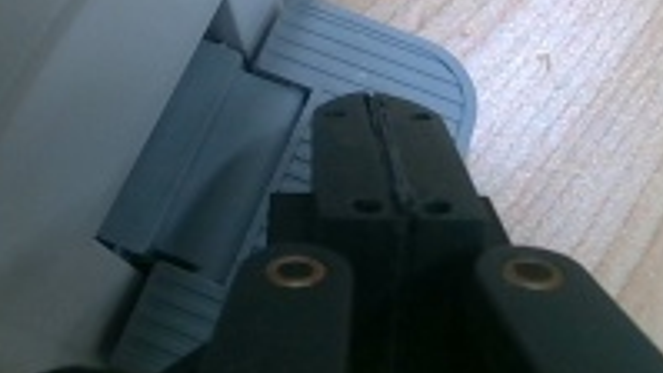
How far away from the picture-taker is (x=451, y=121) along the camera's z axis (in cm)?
12.6

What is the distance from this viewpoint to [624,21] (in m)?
0.136

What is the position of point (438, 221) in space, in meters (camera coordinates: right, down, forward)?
(0.011, 0.004, 0.078)

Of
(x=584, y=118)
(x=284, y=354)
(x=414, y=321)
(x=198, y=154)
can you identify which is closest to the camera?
(x=284, y=354)

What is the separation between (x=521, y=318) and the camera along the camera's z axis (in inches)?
2.63

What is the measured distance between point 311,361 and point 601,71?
95 mm

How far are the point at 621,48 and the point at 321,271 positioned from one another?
89mm

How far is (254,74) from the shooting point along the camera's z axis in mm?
125

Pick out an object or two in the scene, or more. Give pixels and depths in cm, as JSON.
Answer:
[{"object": "grey foot pedal", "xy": [374, 61], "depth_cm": 12.2}]

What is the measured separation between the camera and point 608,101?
0.429 feet

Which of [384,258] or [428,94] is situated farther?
[428,94]

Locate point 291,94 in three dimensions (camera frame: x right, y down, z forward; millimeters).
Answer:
(-7, -15, 116)

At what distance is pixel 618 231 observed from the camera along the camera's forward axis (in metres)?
0.123

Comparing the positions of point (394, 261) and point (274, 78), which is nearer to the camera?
point (394, 261)

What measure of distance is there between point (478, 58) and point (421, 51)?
1.3 cm

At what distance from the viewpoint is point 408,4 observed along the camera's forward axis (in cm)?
14.0

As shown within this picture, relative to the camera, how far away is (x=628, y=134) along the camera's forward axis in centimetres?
12.9

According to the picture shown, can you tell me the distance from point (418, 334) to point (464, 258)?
1.0 cm
